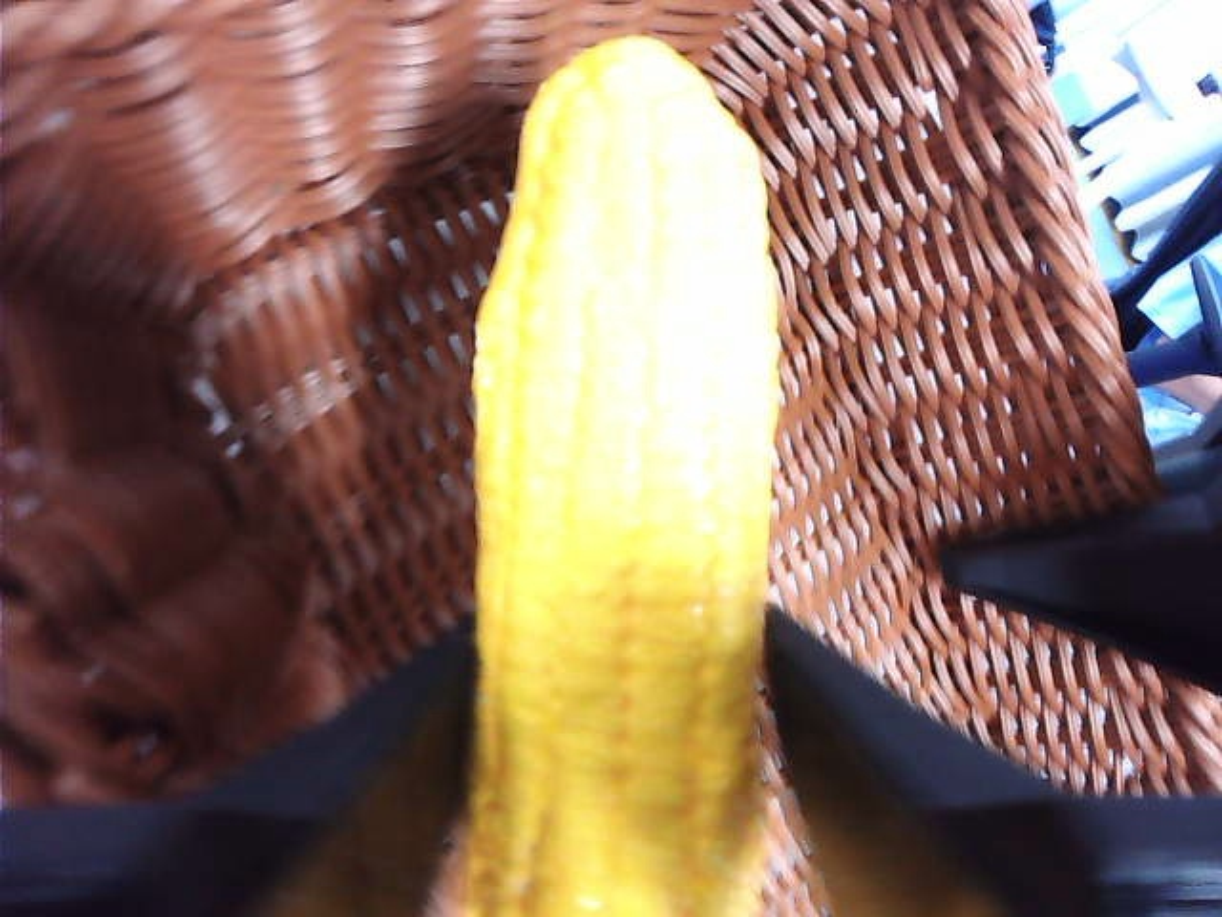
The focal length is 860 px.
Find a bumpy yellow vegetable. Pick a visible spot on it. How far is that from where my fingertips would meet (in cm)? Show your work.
Where the fingertips would meet: pixel (624, 634), depth ≈ 13.3 cm
Bumpy yellow vegetable: pixel (621, 480), depth ≈ 12.0 cm
Ahead = object depth − fingertip depth = 12.0 − 13.3 = -1.3 cm
Right of the fingertips ≈ 0.0 cm
Down from the fingertips ≈ -2.4 cm
Total distance = √(ahead² + right² + down²) = √((-1.3)² + 0.0² + (-2.4)²) = 2.7 cm
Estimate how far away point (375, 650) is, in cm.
20.2
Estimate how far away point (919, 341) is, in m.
0.210
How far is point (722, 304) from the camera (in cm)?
12.4
